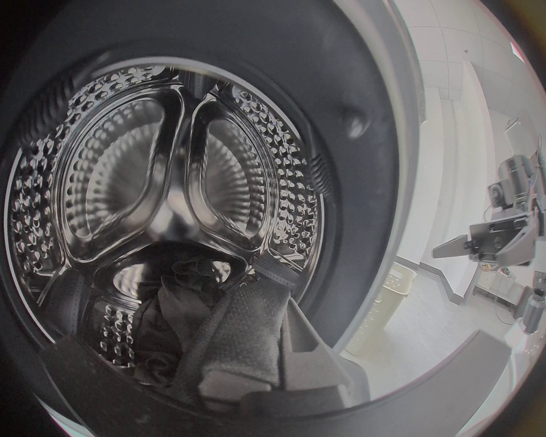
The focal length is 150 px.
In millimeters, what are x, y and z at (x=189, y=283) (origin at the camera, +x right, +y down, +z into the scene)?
(-132, 105, 205)

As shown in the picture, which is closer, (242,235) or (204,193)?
(204,193)

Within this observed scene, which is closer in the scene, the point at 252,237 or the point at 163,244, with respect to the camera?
the point at 163,244

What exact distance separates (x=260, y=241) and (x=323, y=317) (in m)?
0.274

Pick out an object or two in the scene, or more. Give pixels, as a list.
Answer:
- crumpled clothes (164, 325)

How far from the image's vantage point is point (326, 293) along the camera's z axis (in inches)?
6.27

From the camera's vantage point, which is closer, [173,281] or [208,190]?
[173,281]

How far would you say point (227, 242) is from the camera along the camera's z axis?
0.342 metres

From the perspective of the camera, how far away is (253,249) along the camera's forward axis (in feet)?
1.294

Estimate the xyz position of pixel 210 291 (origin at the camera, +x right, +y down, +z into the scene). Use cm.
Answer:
(-10.5, 12.3, 22.0)

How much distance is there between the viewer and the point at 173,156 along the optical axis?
217 millimetres

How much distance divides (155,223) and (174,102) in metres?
0.228

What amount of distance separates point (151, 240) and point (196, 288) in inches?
5.13

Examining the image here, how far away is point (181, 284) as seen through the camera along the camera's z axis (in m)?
0.204

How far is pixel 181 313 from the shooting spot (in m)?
0.159

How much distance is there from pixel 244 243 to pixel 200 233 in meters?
0.122

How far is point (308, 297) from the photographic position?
0.174 meters

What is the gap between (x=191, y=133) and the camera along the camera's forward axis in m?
0.231
